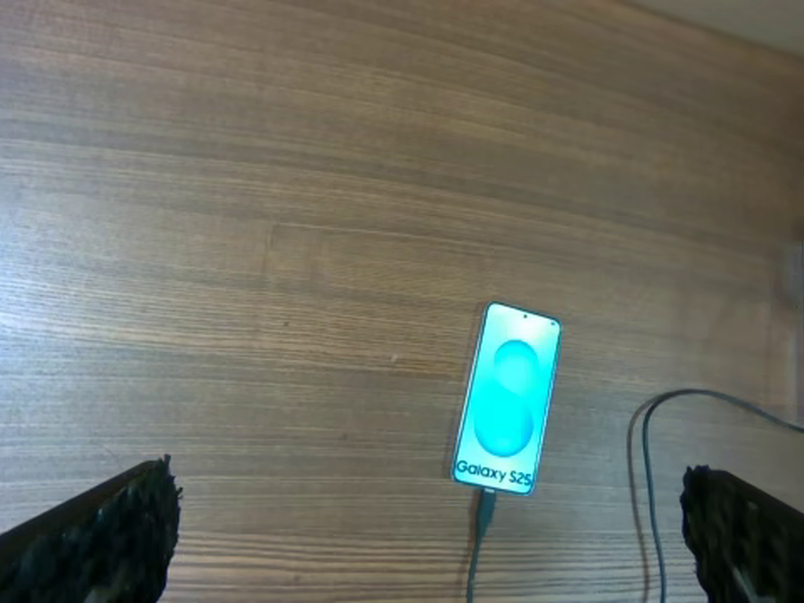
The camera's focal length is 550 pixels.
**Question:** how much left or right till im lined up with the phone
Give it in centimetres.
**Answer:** 6.1 right

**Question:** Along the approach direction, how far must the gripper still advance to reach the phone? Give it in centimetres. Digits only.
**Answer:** 31.1

